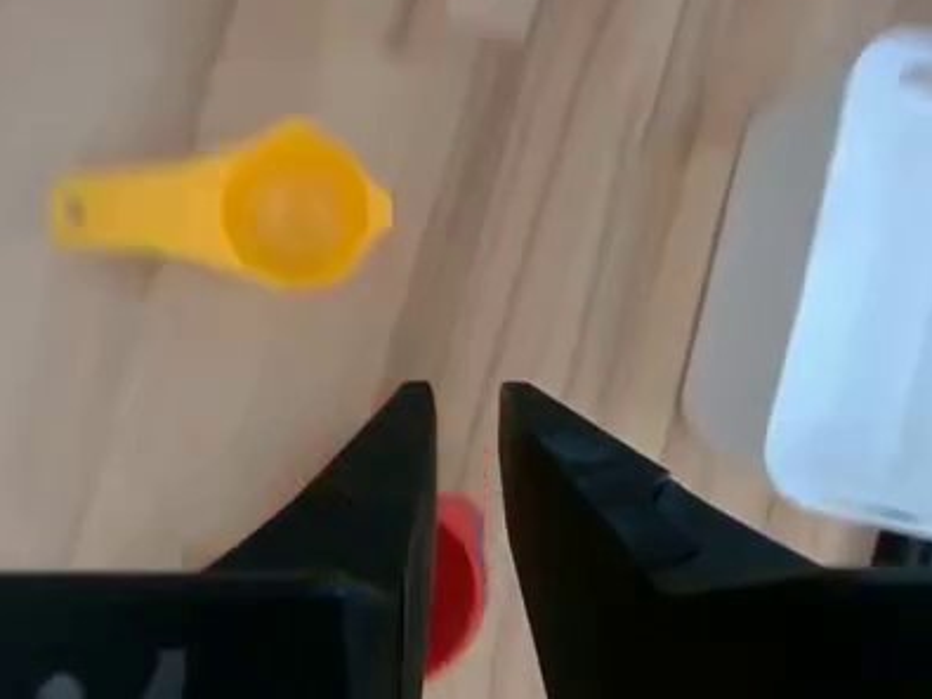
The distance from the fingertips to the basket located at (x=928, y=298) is thirty-nine centimetres.
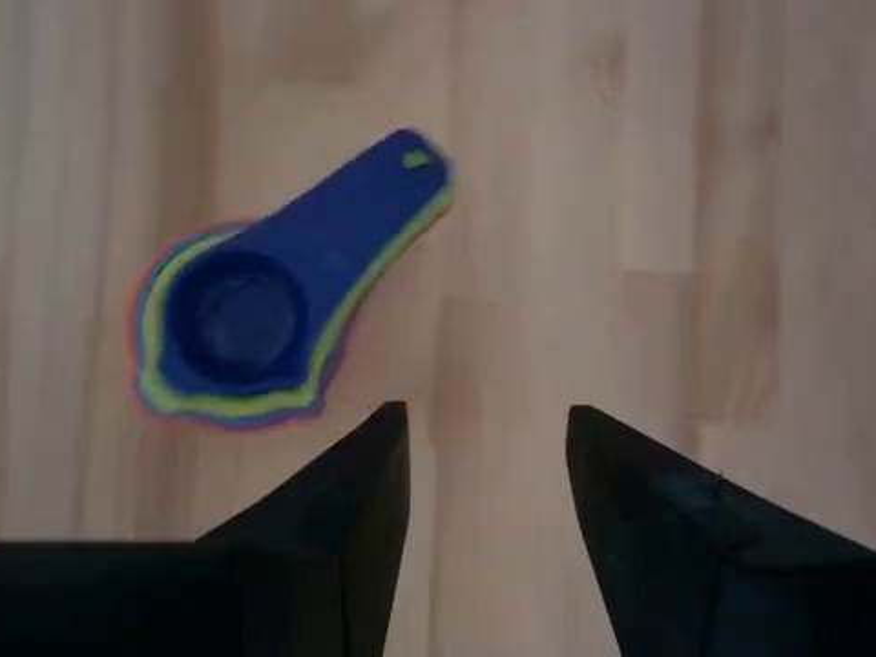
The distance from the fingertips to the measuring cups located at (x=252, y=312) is fifteen centimetres.
